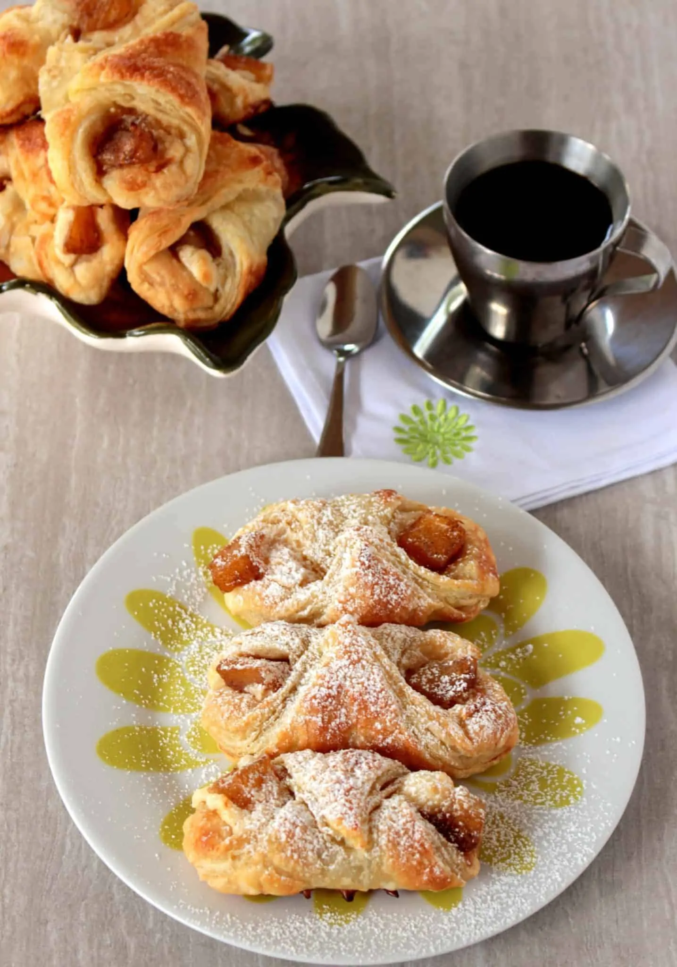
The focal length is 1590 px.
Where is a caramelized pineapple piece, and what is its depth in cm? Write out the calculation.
Pixel: (445, 680)
Endpoints: (413, 688), (476, 673)
Size in the image = √((476 - 413)² + (688 - 673)²) = 65 px
Real size ≈ 2.2 cm
Depth = focal length × real size / size in the image = 1590 × 2.2 / 65 = 53.8 cm
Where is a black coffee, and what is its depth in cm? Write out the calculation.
Pixel: (535, 212)
Endpoints: (456, 204), (612, 219)
Size in the image = √((612 - 456)² + (219 - 204)²) = 157 px
Real size ≈ 6.1 cm
Depth = focal length × real size / size in the image = 1590 × 6.1 / 157 = 61.8 cm
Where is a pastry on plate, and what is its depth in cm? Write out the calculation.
Pixel: (358, 696)
Endpoints: (208, 679), (512, 711)
Size in the image = √((512 - 208)² + (711 - 679)²) = 306 px
Real size ≈ 9.9 cm
Depth = focal length × real size / size in the image = 1590 × 9.9 / 306 = 51.4 cm
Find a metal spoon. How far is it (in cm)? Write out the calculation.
Pixel: (344, 338)
Endpoints: (330, 454), (354, 265)
Size in the image = √((354 - 330)² + (454 - 265)²) = 191 px
Real size ≈ 7.8 cm
Depth = focal length × real size / size in the image = 1590 × 7.8 / 191 = 64.9 cm
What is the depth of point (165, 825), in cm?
51.3
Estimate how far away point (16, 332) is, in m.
0.66
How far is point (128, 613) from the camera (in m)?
0.56
